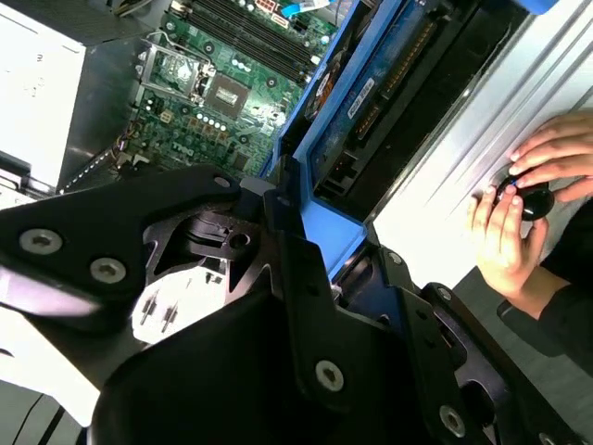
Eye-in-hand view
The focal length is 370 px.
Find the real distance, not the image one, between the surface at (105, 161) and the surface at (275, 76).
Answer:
0.213 meters.
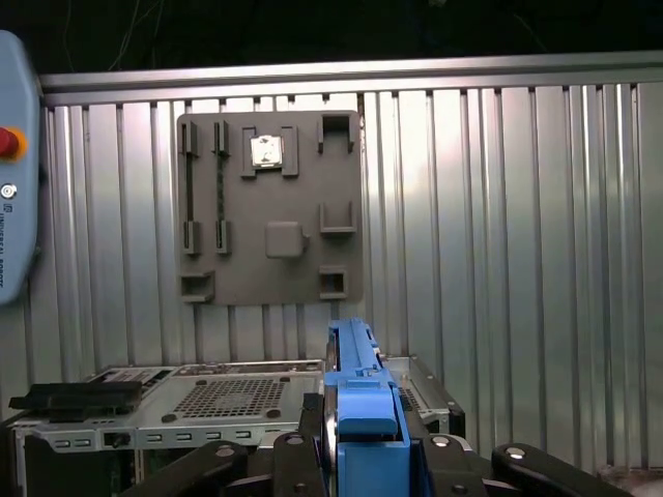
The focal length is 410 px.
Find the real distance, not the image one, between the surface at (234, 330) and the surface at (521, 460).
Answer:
0.405 meters.
